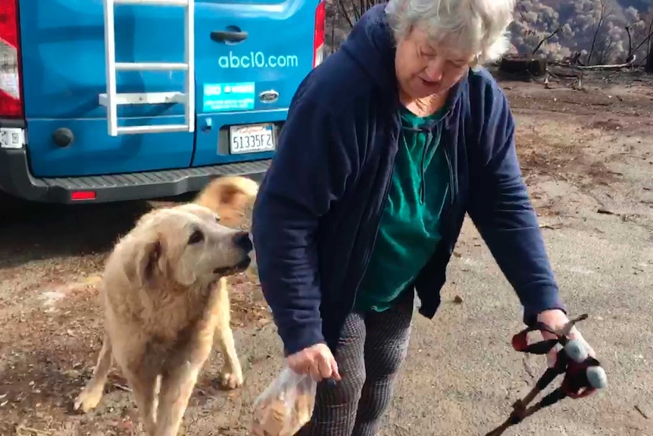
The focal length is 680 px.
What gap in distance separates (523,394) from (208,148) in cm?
256

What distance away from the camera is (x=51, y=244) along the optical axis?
4.62 metres

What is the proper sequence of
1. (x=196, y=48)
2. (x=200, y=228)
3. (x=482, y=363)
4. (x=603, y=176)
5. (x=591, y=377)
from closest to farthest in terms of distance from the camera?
(x=591, y=377)
(x=200, y=228)
(x=482, y=363)
(x=196, y=48)
(x=603, y=176)

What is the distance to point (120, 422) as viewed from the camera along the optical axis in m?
2.91

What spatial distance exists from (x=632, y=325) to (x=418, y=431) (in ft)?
5.68

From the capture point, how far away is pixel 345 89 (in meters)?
1.62

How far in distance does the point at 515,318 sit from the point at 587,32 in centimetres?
1585

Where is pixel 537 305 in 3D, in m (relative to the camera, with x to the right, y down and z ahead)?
(0.58, 0.24, 1.89)

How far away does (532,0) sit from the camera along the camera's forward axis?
67.2ft

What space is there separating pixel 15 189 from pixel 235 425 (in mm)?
2047

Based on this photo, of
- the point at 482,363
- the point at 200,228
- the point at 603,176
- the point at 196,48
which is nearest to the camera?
the point at 200,228

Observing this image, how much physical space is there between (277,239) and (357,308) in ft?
1.48

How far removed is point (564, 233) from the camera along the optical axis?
5355 millimetres

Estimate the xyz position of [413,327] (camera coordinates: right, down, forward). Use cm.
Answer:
(49, 62, 383)

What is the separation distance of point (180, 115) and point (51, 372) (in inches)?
72.5

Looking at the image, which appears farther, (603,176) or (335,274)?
(603,176)

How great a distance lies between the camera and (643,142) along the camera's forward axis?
27.8 ft

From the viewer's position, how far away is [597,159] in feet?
25.1

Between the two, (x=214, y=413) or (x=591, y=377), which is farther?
(x=214, y=413)

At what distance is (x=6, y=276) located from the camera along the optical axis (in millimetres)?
4090

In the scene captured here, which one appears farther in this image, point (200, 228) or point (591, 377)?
point (200, 228)

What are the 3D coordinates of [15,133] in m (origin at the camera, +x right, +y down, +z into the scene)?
(-1.76, -0.48, 3.87)

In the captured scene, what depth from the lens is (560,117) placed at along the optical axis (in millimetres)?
9969
